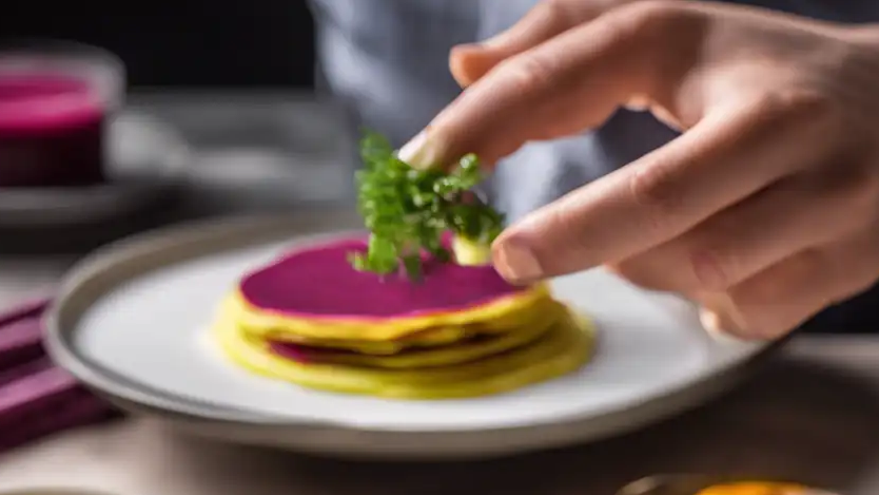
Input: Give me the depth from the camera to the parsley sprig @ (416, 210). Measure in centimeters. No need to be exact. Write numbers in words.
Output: eighty-four centimetres
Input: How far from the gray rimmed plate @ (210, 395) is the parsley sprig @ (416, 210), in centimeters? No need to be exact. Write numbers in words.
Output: ten centimetres
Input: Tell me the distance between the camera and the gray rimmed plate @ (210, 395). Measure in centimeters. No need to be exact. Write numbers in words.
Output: eighty-three centimetres
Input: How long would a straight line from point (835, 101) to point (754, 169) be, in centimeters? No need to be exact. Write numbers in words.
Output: four centimetres
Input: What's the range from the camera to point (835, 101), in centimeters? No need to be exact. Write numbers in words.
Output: seventy-eight centimetres
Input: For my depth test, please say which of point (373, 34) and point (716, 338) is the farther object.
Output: point (373, 34)
